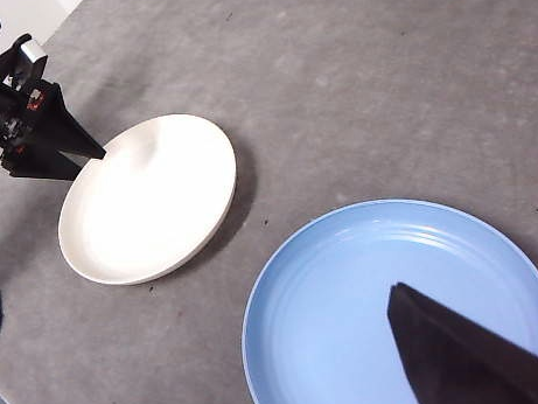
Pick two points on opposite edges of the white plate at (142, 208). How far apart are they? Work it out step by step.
Real span ≈ 19.4 cm
Opposite edges: (75, 270), (222, 132)
Span in pixels = √((222 - 75)² + (270 - 132)²) = 202 px
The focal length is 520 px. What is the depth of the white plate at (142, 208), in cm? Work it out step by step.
Distance = focal length × real span / span in pixels = 520 × 19.4 / 202 = 49.9 cm
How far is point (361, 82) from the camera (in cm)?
50.8
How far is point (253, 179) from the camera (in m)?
0.497
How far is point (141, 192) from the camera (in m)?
0.552
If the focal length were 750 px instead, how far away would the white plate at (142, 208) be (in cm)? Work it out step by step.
Distance = focal length × real span / span in pixels = 750 × 19.4 / 202 = 72.0 cm
